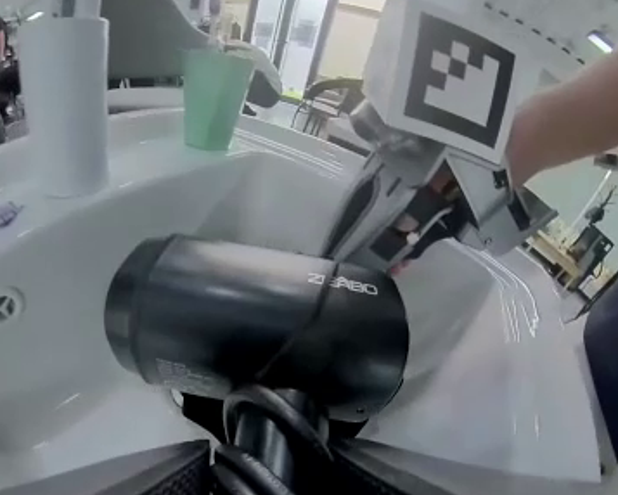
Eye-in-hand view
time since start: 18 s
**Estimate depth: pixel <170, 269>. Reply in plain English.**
I'd say 9.7 cm.

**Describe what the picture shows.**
A black hair dryer with a cord wrapped around its handle is in a white sink, with a gripper bearing a square black-and-white marker reaching in, and a green cup and a white cylinder on the rim.

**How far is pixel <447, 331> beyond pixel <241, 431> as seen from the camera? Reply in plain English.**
The gap is 17.5 cm.

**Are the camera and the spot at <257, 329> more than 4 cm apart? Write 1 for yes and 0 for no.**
1

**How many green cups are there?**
One

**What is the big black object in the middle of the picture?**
A hair dryer

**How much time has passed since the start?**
18 s

